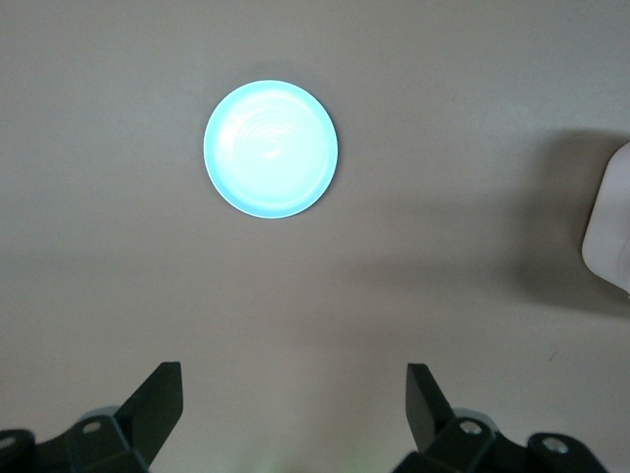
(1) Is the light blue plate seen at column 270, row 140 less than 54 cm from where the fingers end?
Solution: yes
